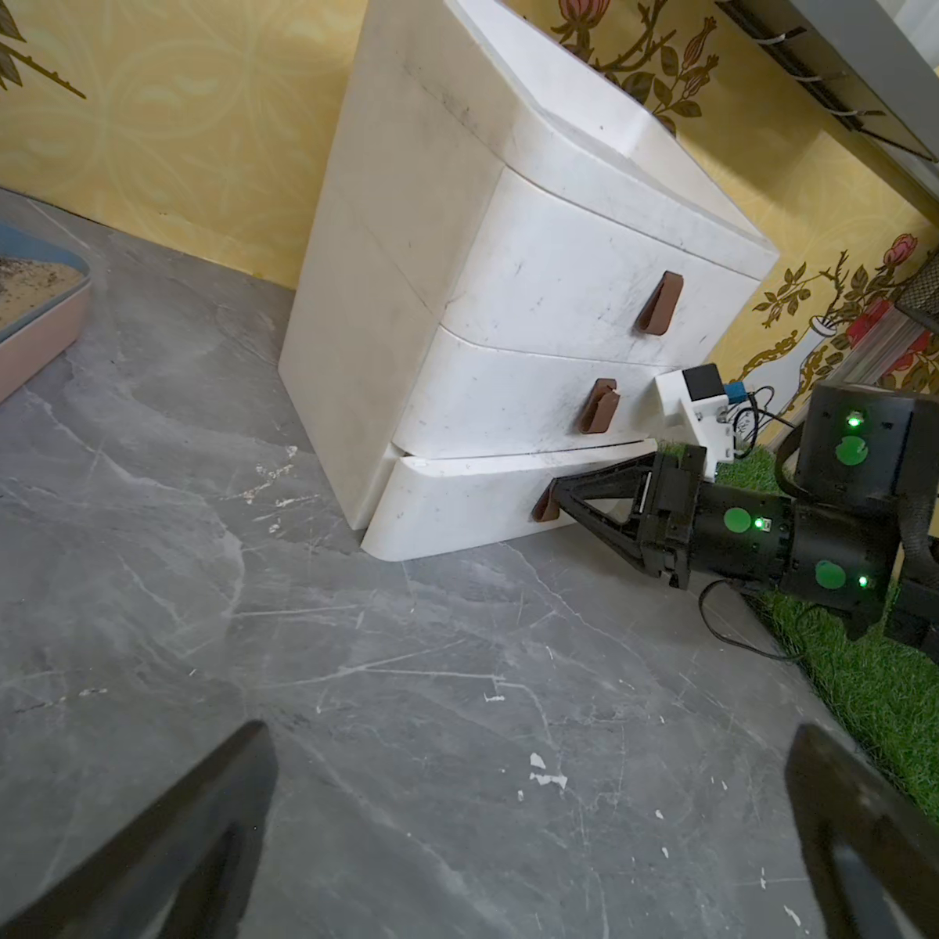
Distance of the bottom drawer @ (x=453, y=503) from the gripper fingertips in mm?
247 millimeters
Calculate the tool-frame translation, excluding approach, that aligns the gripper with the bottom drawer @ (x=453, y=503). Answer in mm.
left by 45 millimeters; down by 90 millimeters
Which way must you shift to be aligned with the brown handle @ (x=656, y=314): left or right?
right
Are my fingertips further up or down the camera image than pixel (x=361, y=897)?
up
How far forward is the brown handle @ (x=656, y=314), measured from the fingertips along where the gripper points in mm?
261 millimeters
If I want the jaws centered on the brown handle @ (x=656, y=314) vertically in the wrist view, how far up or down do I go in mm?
up by 15 millimeters
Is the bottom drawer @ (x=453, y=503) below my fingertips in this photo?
no
